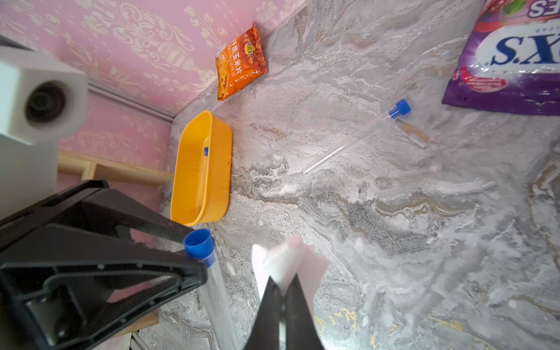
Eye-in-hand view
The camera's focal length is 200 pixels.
Query: Give me the depth of the white folded wipe located at (x=288, y=260).
A: 37.6 cm
B: 8.3 cm
C: 17.7 cm
Result: B
Query: Give me the depth of point (x=407, y=329).
A: 19.6 cm
B: 4.8 cm
C: 7.7 cm
D: 12.3 cm
Result: A
Query: Give me the depth of the yellow plastic tub located at (x=219, y=169).
A: 86.5 cm
B: 178.5 cm
C: 20.3 cm
D: 41.9 cm
Result: D
Query: Give me the depth of point (x=424, y=63).
A: 6.5 cm
B: 44.1 cm
C: 12.3 cm
D: 23.3 cm
Result: D
Query: Give me the depth of point (x=192, y=115).
A: 35.7 cm
B: 18.8 cm
C: 67.8 cm
Result: C
Query: Give me the depth of point (x=380, y=190).
A: 23.8 cm
B: 34.8 cm
Result: A
Query: What is the true 3D distance from the white folded wipe located at (x=288, y=260) to point (x=164, y=233)?
A: 15.1 cm
B: 8.7 cm
C: 2.9 cm
D: 5.0 cm
Result: B
